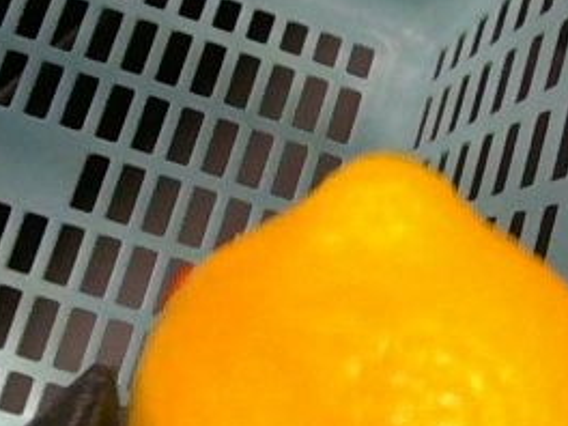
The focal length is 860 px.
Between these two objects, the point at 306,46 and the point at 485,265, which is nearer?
the point at 485,265

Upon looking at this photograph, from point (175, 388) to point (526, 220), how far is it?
0.534 feet

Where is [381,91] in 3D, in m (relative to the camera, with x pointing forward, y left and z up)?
(0.344, -0.039, 0.049)

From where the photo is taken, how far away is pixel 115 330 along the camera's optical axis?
32.6 cm

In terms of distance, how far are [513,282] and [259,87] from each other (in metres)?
0.261

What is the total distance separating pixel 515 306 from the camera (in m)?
0.086

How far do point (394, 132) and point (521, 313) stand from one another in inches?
10.17

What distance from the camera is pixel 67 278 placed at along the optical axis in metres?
0.335

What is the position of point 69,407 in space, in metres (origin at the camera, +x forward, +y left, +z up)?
(0.092, 0.023, -0.021)

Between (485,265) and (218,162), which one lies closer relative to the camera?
(485,265)

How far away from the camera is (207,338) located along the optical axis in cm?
9.0

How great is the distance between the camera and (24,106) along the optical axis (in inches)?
12.84

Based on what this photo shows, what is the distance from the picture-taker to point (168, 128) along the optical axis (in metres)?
0.332

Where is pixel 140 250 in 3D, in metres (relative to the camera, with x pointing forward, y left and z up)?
(0.333, 0.055, -0.015)

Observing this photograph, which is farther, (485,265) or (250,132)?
(250,132)

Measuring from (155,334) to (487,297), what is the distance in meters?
0.037

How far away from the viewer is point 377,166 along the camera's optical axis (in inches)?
3.82

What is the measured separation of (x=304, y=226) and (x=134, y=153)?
0.242m

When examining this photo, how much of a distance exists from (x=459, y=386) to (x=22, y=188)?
0.881ft

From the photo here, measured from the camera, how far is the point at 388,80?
1.130 ft

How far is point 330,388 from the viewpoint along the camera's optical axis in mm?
81
